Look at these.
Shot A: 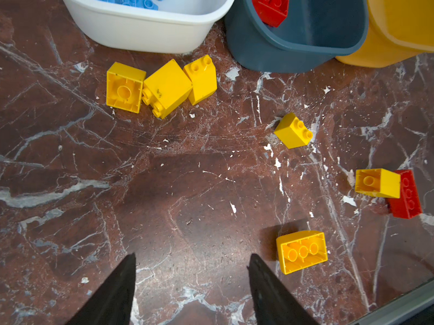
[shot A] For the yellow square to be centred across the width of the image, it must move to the right.
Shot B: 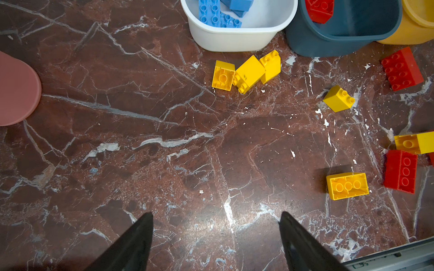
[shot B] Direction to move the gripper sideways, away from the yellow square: left.
